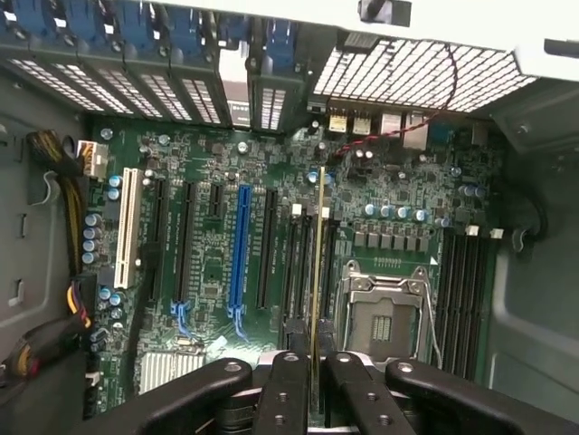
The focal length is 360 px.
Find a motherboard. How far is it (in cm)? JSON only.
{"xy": [202, 235], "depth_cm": 27.0}
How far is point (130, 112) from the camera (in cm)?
25.0
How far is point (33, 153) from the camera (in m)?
0.205
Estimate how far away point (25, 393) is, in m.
0.180
